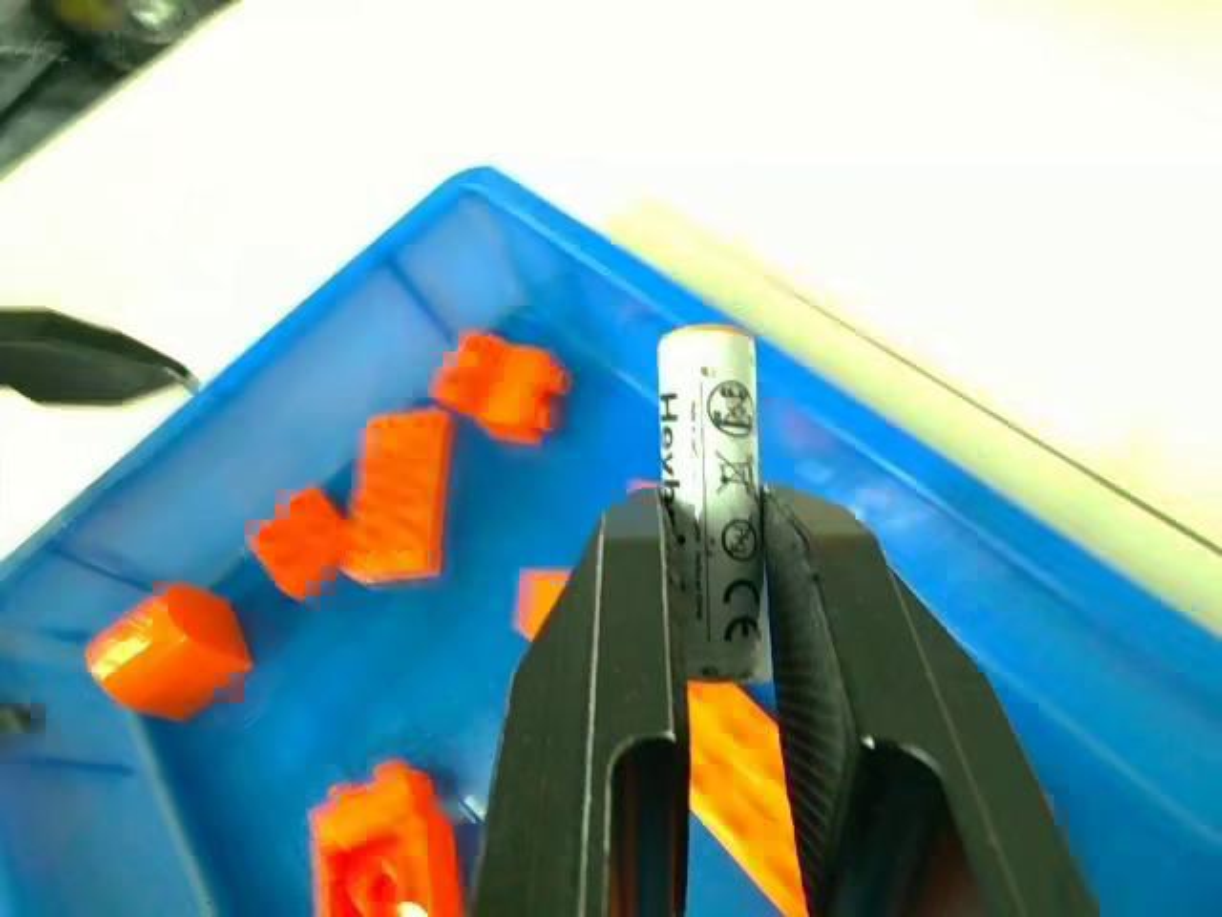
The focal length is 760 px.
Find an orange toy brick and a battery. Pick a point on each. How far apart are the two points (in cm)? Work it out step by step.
Orange toy brick: pixel (163, 660), depth ~ 23.4 cm
Battery: pixel (707, 362), depth ~ 9.8 cm
Offset in the image plane ~ 17.0 cm
Depth offset = 23.4 - 9.8 = 13.6 cm
Straight-line distance = sqrt(offset in the image plane**2 + depth offset**2) = sqrt(17.0**2 + 13.6**2) = 21.8 cm
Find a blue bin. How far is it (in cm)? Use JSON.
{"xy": [128, 812], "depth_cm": 22.2}
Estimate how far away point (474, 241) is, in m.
0.268
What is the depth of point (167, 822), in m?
0.230
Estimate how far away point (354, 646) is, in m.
0.246
